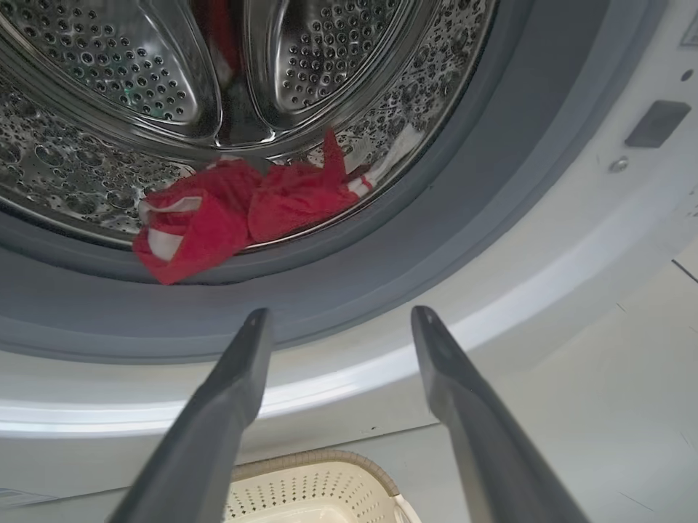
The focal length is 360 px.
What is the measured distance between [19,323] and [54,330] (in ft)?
0.041

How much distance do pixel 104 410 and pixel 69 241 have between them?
98 millimetres

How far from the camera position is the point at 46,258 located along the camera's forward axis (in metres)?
0.161

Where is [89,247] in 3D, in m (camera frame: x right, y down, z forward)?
(-0.132, -0.007, 0.175)

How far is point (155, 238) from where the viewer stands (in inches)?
6.92

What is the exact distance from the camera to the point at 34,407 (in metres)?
0.167

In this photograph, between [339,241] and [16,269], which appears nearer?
[16,269]

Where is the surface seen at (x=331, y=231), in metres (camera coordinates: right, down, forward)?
(-0.010, -0.018, 0.211)

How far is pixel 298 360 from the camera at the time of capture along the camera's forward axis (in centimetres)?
22.6

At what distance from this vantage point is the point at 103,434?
192 millimetres

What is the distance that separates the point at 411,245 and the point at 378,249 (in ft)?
0.064

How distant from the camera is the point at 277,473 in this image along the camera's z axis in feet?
0.969

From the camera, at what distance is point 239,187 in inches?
8.01

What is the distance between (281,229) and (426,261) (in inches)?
3.33

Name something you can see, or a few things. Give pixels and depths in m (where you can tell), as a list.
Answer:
- red clothes (234, 211): 0.197 m
- steel drum (89, 80)

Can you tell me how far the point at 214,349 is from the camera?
0.178 m
